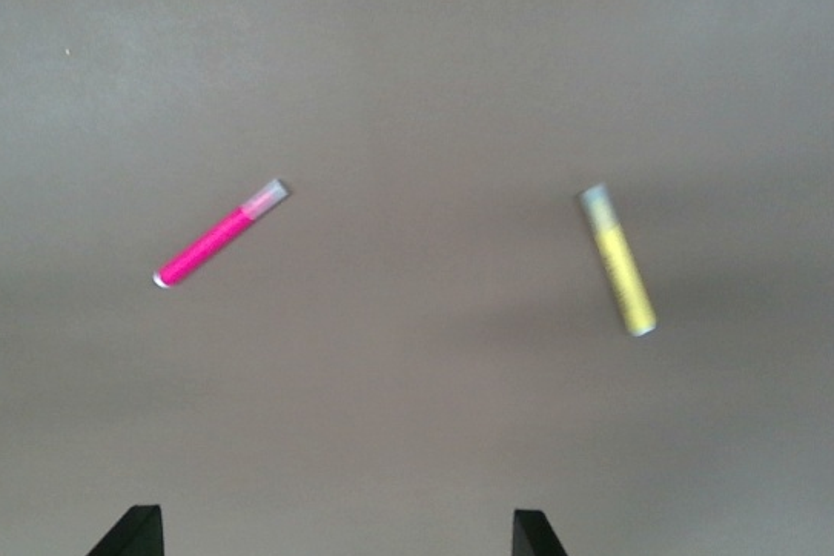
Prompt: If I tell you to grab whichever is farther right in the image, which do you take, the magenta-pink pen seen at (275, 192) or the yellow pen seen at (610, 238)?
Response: The yellow pen.

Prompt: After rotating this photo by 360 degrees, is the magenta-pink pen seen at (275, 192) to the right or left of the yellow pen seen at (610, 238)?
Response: Left.

